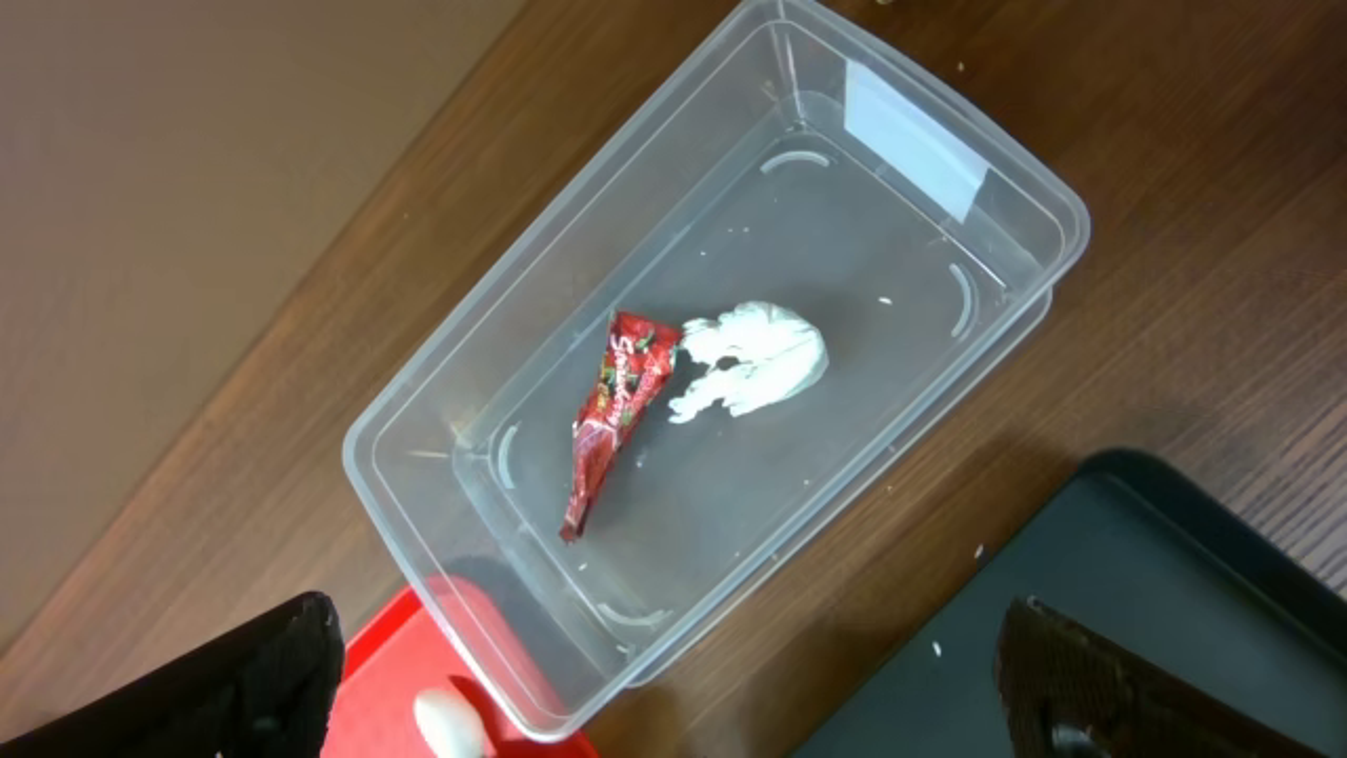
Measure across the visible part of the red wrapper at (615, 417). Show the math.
Physical span ≈ 13.4 cm
Endpoints: (571, 540), (650, 320)
Span in pixels = √((650 − 571)² + (540 − 320)²) = 234 px
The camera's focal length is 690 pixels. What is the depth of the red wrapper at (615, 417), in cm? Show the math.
Distance = focal length × physical span ÷ span in pixels = 690 × 13.4 ÷ 234 = 39.5 cm
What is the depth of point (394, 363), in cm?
47.0
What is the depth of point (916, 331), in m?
0.361
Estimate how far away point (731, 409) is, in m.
0.367
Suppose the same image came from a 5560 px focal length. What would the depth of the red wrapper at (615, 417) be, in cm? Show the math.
Distance = focal length × physical span ÷ span in pixels = 5560 × 13.4 ÷ 234 = 318.4 cm
